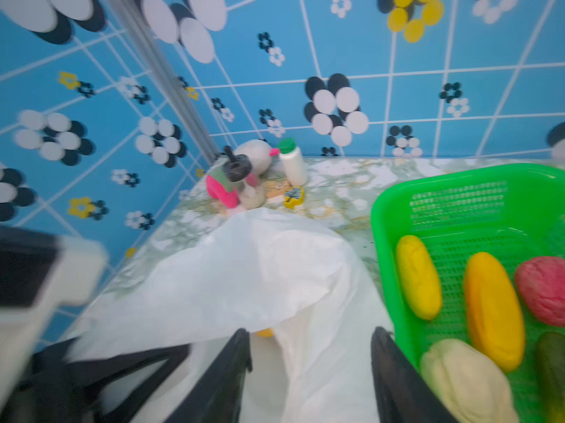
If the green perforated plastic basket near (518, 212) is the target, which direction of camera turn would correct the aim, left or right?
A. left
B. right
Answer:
B
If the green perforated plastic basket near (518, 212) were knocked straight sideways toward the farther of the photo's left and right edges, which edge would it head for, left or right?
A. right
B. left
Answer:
B
